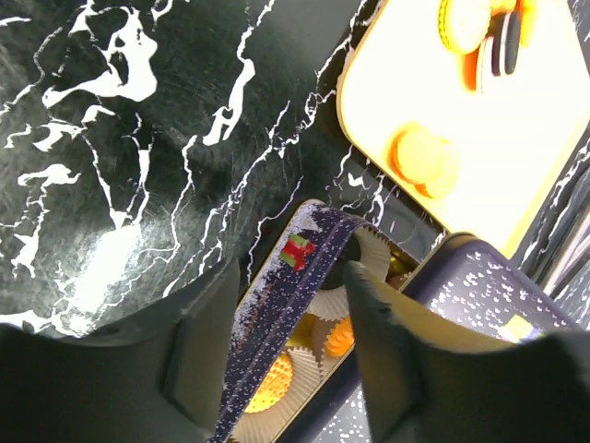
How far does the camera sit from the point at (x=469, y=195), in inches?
Depth: 13 in.
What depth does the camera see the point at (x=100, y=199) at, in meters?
It's about 0.18 m away.
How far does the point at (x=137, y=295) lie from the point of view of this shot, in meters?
0.20 m, roughly.
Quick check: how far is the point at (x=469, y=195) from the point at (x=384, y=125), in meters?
Around 0.14 m.
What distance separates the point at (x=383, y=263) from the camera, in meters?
Roughly 0.26 m.
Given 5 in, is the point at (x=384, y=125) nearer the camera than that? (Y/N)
N
